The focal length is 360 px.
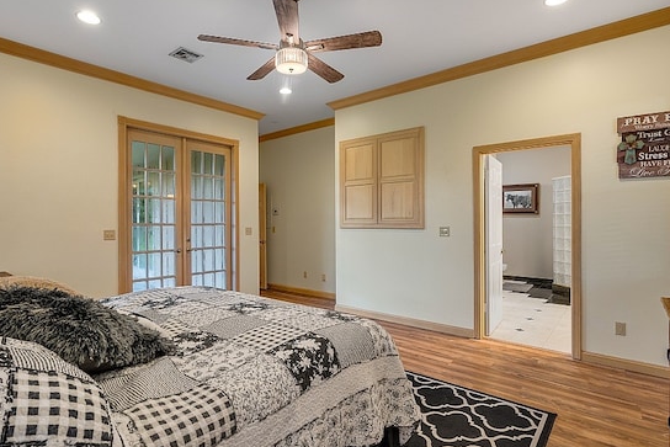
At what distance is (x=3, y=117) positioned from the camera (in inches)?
117

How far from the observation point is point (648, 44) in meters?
2.98

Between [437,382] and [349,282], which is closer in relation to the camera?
[437,382]

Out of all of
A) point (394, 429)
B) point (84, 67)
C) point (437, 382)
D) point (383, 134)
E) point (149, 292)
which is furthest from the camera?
point (383, 134)

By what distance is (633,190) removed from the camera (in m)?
3.04

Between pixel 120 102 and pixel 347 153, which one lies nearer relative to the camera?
pixel 120 102

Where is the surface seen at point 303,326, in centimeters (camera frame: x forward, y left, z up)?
(161, 14, -46)

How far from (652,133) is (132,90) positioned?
4.83m

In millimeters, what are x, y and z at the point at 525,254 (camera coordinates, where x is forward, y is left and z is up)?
(7477, -3766, -610)

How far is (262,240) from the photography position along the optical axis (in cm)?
672

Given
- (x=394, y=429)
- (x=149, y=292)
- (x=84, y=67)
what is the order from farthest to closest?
(x=84, y=67) > (x=149, y=292) > (x=394, y=429)

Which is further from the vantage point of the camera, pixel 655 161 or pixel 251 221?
pixel 251 221

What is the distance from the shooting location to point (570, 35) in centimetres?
319

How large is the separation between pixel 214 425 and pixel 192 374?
0.77 feet

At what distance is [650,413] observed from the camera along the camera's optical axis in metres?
2.44

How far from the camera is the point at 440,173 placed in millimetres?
4058

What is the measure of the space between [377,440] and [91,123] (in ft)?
12.6

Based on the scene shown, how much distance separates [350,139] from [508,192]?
173 inches

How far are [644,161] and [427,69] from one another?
6.66 ft

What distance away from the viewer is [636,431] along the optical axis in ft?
7.33

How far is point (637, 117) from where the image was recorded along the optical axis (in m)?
3.01

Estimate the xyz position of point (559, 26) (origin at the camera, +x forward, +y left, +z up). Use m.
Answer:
(3.05, -1.82, 1.61)

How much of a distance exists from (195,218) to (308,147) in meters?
2.35
